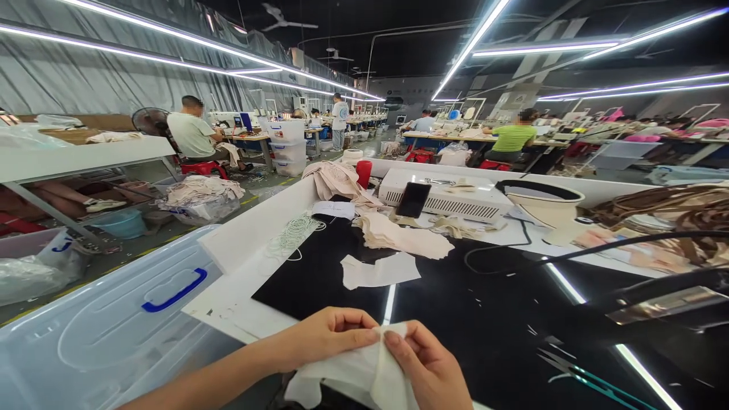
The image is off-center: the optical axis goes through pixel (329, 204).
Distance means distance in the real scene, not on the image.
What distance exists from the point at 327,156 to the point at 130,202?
3.344 meters

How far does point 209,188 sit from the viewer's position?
58.50 inches

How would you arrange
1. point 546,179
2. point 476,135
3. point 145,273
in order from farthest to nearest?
point 476,135, point 546,179, point 145,273

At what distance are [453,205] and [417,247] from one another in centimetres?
27.9

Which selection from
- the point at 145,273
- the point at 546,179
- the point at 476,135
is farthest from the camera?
the point at 476,135

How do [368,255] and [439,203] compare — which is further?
[439,203]

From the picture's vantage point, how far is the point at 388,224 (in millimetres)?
486

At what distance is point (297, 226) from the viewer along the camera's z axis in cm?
53.6

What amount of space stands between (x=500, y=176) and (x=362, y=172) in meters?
0.566

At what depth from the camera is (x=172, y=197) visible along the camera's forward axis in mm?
1400

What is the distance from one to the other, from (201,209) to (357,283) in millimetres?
1549

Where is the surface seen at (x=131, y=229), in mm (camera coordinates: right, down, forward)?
(-1670, 281, 1486)

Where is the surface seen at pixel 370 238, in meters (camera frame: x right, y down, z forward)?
(0.104, 0.116, 0.452)

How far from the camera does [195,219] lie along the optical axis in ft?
4.912

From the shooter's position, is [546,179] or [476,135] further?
[476,135]

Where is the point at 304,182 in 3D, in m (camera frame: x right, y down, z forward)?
(-0.084, -0.102, 0.607)

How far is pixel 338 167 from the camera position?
66.2cm

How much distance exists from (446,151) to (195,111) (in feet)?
10.981

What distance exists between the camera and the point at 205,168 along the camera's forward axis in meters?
2.122

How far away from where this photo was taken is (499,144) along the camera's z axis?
2507 mm

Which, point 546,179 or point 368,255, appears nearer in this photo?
point 368,255

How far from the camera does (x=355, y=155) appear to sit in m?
0.800

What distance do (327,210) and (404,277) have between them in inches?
12.37
